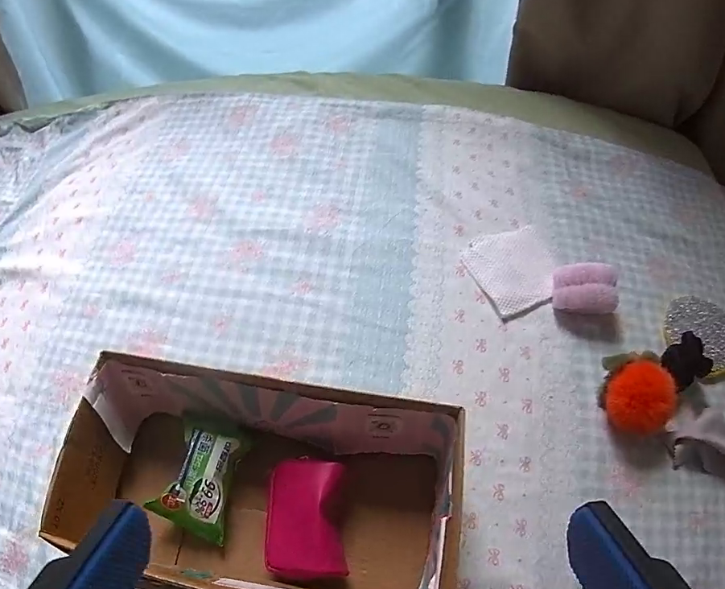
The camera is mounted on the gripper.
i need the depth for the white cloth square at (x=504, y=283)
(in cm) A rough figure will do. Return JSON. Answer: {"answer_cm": 55}
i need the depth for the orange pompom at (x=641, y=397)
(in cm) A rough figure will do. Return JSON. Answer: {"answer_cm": 41}
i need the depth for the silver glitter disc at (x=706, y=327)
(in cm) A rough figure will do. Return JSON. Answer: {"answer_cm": 49}
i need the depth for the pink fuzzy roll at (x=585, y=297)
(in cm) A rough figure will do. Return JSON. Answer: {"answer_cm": 50}
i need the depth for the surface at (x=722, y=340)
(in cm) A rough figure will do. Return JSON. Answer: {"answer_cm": 48}
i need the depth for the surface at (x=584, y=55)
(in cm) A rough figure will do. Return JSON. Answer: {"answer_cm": 75}
